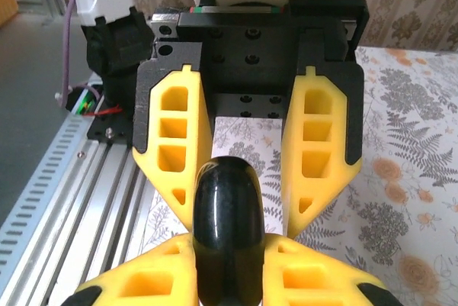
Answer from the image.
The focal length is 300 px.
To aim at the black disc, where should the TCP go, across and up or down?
0.0in to the left / 0.7in up
